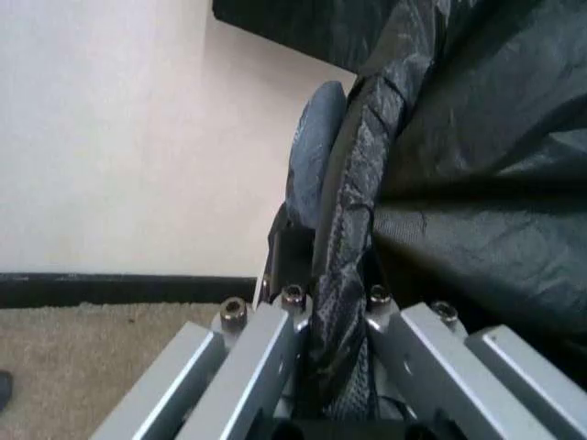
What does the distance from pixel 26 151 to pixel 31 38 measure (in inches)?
4.37

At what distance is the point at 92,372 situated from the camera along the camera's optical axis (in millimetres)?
449

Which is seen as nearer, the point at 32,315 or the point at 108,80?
the point at 108,80

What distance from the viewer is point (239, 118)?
1.484 feet

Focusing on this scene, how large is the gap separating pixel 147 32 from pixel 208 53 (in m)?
0.07

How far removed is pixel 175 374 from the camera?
69 millimetres

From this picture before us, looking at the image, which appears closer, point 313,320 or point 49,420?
point 313,320

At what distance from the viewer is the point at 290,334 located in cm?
8.6

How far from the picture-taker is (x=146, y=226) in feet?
1.59

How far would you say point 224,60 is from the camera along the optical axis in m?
0.41

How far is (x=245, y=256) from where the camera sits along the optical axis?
22.98 inches

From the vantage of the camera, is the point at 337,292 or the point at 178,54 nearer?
the point at 337,292

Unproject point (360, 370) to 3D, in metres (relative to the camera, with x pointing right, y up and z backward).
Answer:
(0.021, -0.034, -0.090)

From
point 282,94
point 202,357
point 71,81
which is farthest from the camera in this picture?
point 282,94

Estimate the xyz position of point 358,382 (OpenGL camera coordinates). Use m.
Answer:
(0.020, -0.036, -0.089)

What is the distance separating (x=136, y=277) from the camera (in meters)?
0.52

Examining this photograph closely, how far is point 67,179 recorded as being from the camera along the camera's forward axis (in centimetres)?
40.9

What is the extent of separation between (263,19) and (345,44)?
0.376ft

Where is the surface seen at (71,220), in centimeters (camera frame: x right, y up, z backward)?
(-32.5, 0.2, -43.8)

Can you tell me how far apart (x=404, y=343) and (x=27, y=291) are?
580mm

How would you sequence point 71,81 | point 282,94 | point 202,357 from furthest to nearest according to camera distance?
point 282,94, point 71,81, point 202,357

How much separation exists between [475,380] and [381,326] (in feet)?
0.10

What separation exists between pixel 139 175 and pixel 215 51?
0.18 metres
